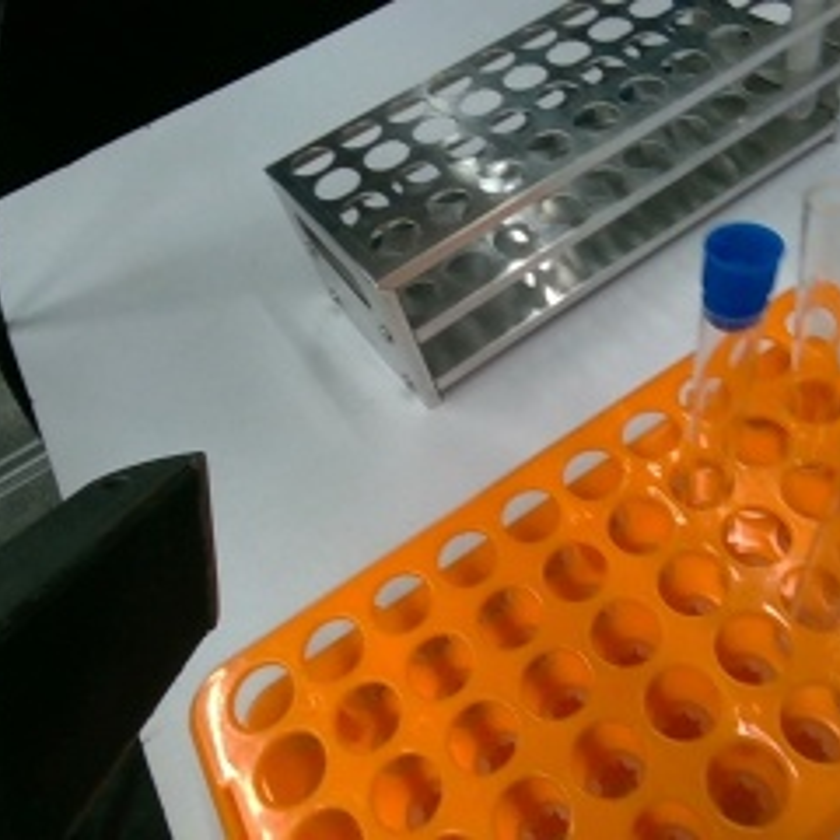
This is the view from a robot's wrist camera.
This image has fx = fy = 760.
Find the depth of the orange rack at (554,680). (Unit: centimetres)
Roughly 19.9 centimetres
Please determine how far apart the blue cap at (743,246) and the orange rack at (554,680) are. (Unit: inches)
Roughly 4.6 inches
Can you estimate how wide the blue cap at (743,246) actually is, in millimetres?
Roughly 14 millimetres
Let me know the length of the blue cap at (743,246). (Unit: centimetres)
Roughly 2.1 centimetres
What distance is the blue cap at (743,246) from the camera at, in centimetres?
Roughly 15.8 centimetres
